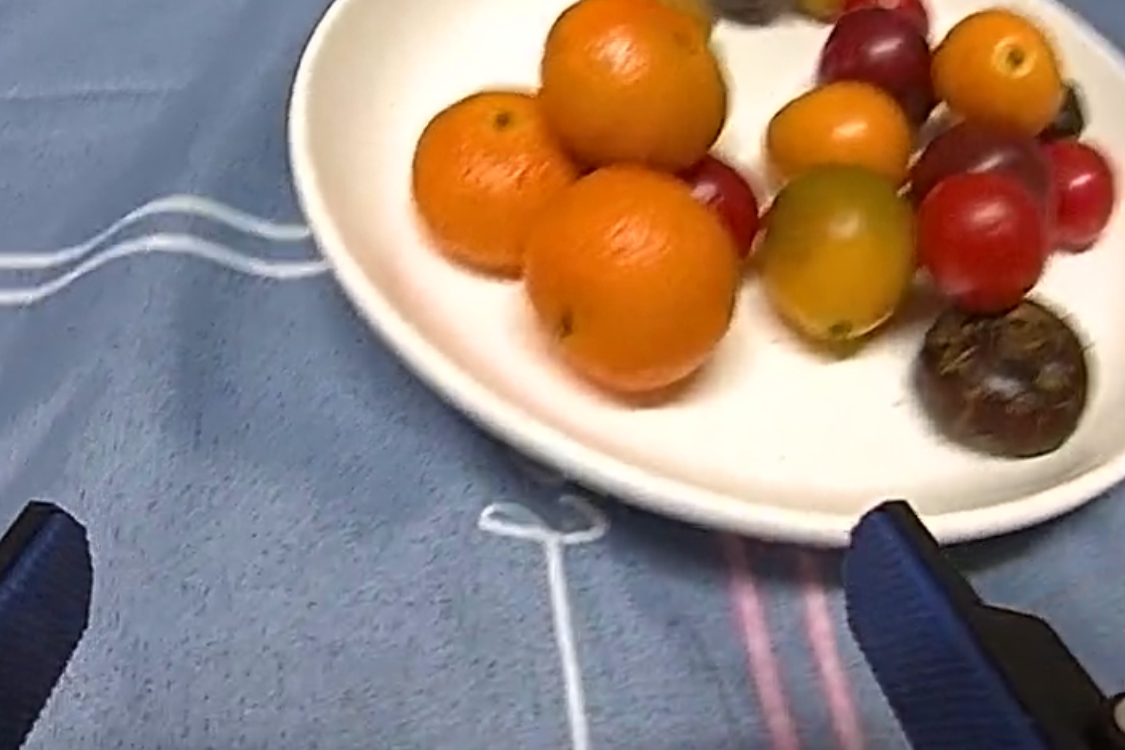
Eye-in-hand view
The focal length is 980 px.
Euclidean distance the glossy orange fruit at (625, 259) to the white plate at (785, 440) - 56 mm
the glossy orange fruit at (625, 259) - width - 44 mm
distance camera to the red cherry tomato at (980, 231) - 186 mm
